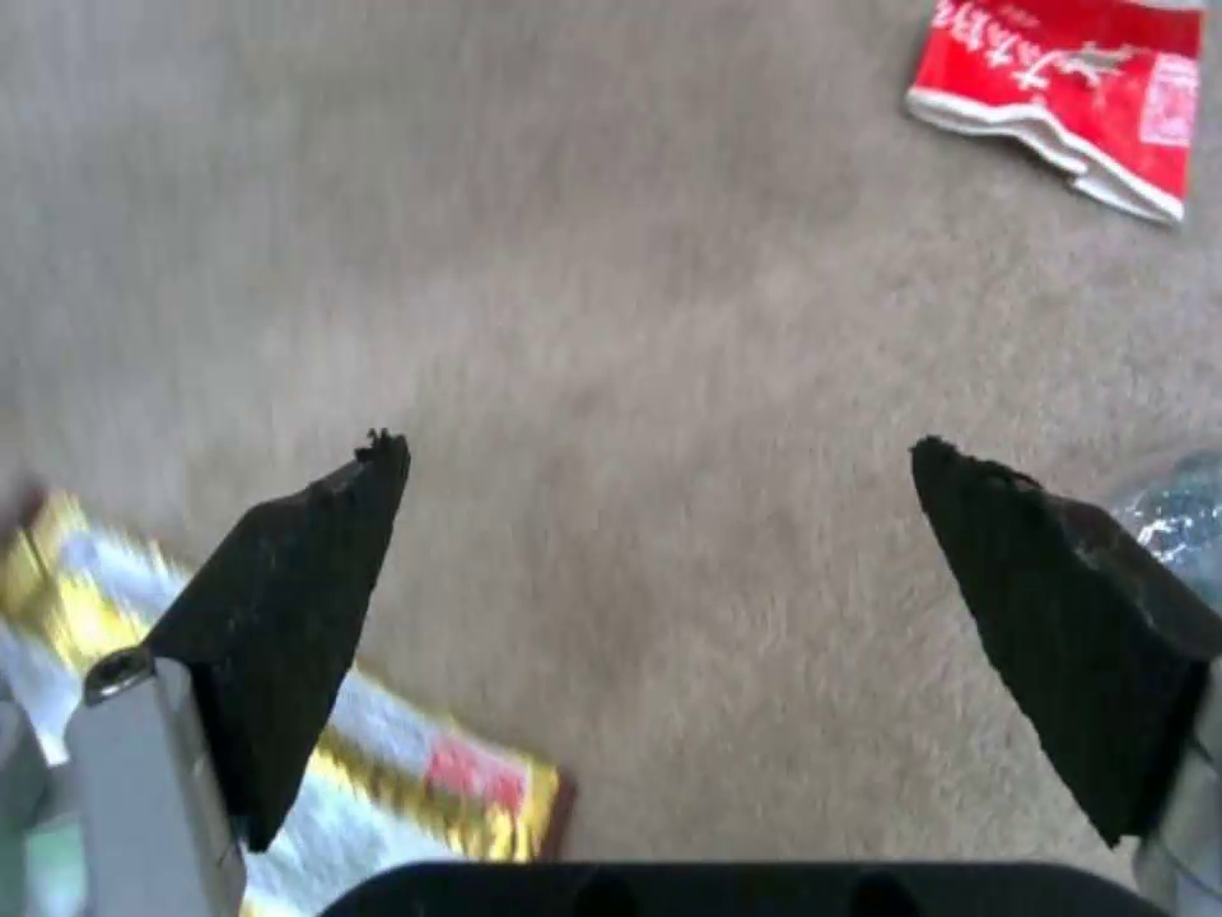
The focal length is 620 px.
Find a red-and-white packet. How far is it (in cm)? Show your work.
Location: (1069, 89)
Edges: (905, 93), (1196, 113)
Size in pixels = √((1196 − 905)² + (113 − 93)²) = 292 px
Actual size ≈ 16.8 cm
Distance from the camera = focal length × actual size / size in pixels = 620 × 16.8 / 292 = 35.7 cm
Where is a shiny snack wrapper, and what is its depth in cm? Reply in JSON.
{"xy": [381, 778], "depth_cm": 19.7}
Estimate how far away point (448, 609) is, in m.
0.23
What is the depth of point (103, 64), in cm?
27.0
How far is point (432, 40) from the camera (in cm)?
30.5
